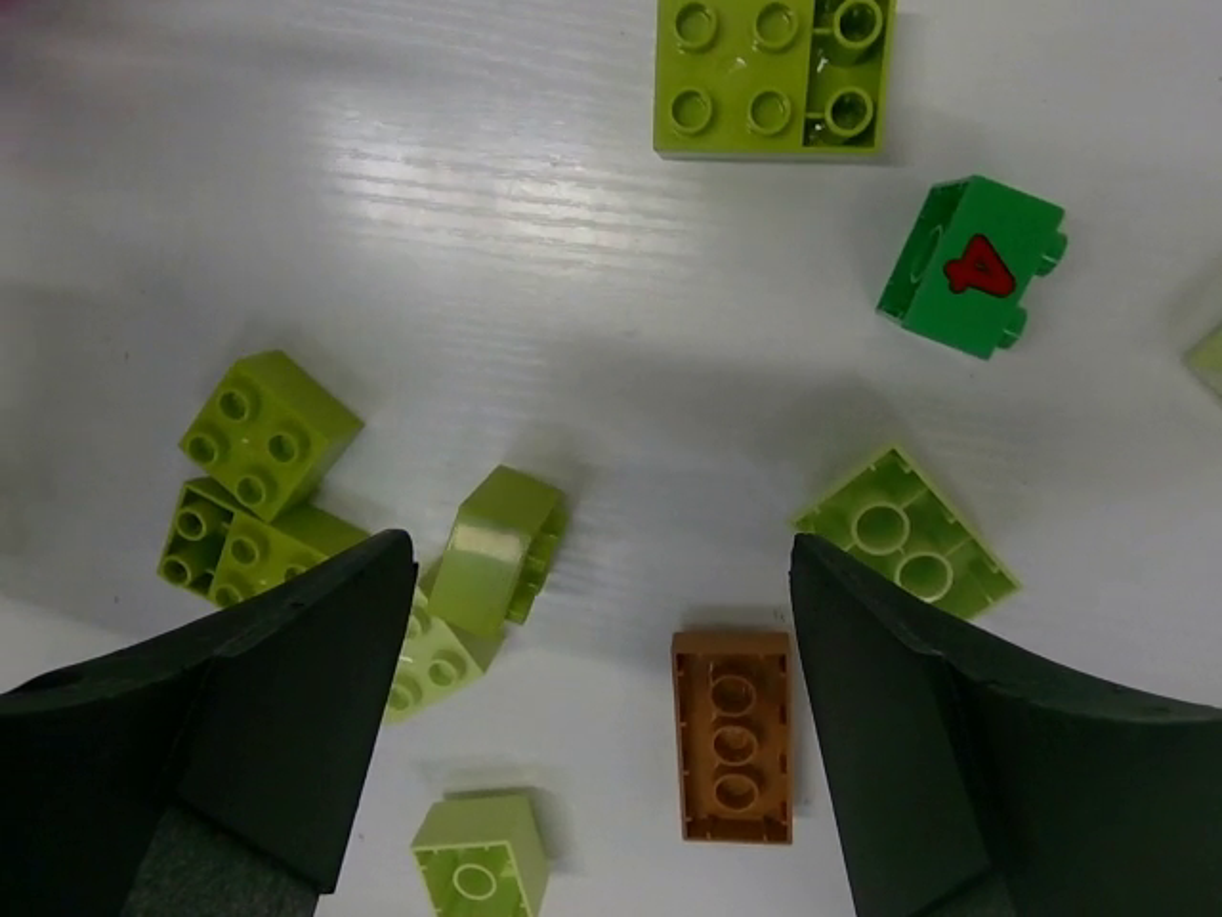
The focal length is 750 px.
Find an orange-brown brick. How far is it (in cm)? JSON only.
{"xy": [732, 736], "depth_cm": 21.0}
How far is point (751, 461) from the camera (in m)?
0.195
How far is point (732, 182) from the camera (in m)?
0.176
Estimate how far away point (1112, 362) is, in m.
0.176
